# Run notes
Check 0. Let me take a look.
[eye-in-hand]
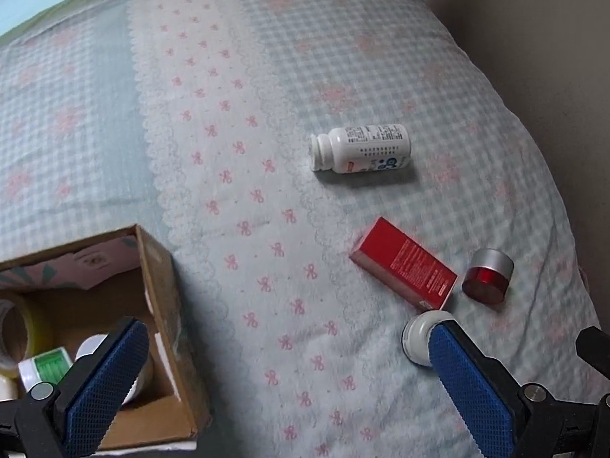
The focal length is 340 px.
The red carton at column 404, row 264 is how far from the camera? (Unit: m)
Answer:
0.304m
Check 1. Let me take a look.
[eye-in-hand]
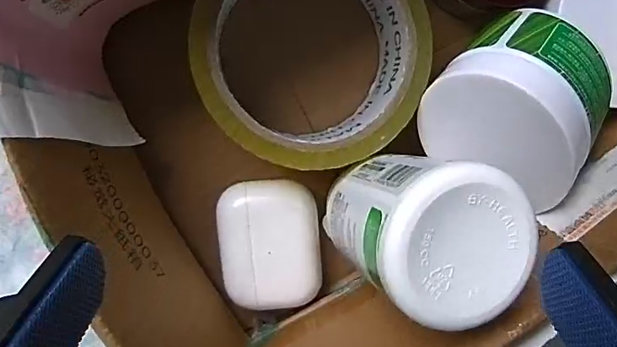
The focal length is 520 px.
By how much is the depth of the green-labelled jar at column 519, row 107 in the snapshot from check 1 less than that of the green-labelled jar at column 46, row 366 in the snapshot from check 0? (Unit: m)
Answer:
0.054m
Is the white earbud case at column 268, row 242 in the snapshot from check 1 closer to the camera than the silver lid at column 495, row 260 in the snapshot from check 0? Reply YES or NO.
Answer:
YES
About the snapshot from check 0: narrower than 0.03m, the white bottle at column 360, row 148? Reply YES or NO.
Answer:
NO
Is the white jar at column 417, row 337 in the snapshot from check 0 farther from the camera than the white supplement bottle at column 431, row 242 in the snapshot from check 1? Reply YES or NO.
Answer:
YES
